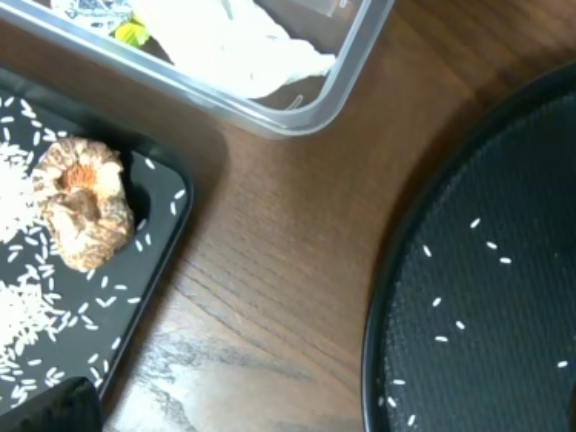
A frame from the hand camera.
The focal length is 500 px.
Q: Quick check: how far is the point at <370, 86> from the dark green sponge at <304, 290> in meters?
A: no dark green sponge in this image
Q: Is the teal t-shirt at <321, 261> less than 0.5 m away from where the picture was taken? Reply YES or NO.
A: not visible
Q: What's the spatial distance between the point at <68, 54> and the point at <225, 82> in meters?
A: 0.088 m
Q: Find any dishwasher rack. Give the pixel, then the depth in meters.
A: dishwasher rack not visible
